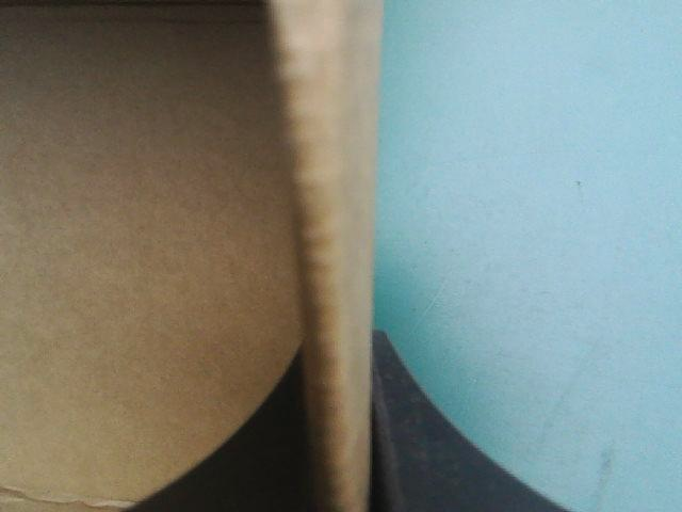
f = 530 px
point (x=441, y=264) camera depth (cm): 31.1
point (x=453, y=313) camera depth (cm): 30.3
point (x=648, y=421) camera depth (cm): 27.4
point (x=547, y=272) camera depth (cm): 30.0
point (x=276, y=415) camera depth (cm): 8.3
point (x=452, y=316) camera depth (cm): 30.3
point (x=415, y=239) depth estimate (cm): 31.7
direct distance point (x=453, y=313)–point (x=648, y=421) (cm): 11.1
